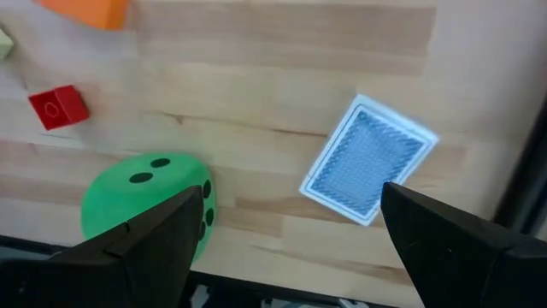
In this image, the blue card sits on the gripper's right.
Along where the gripper points, the separation between its tips and the blue card is 10 cm.
